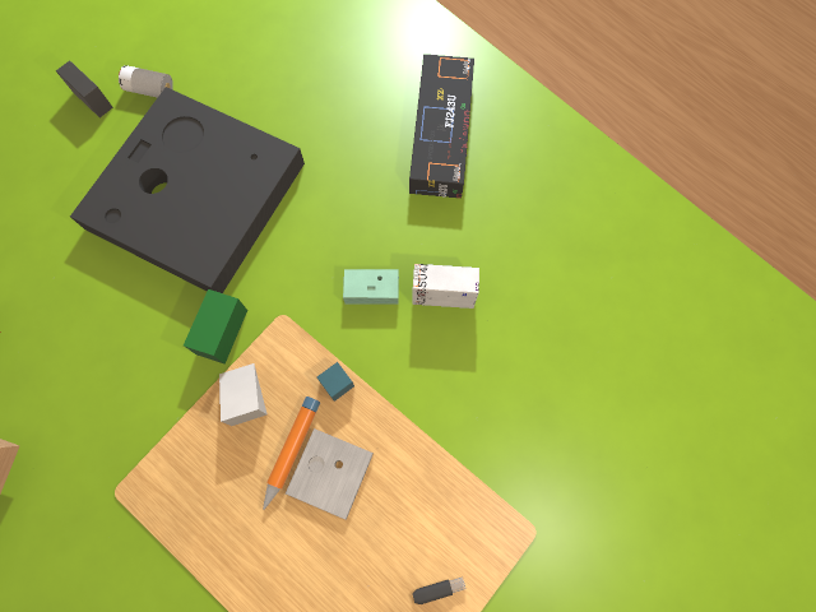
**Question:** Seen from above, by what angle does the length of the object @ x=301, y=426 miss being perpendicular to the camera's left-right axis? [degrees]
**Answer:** 22 degrees

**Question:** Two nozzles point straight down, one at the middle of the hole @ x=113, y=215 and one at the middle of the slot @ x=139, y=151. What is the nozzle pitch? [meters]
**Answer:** 0.093 m

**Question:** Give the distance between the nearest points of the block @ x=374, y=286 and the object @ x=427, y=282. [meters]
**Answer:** 0.017 m

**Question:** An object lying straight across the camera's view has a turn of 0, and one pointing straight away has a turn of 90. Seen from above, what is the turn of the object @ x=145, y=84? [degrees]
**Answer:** 14 degrees

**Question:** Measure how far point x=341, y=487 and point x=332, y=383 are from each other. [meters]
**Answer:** 0.116 m

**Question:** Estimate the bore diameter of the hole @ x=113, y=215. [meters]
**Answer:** 0.020 m

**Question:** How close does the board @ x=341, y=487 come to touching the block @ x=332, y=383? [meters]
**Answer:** 0.038 m

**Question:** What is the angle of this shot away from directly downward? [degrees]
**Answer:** 18 degrees

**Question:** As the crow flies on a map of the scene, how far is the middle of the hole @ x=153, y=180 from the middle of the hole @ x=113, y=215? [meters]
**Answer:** 0.065 m

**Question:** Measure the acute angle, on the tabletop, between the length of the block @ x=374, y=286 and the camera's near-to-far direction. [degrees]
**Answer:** 90 degrees

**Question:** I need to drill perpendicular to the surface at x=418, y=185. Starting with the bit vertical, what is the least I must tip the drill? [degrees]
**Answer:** 88 degrees

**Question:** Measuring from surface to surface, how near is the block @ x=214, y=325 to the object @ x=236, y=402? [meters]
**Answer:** 0.010 m

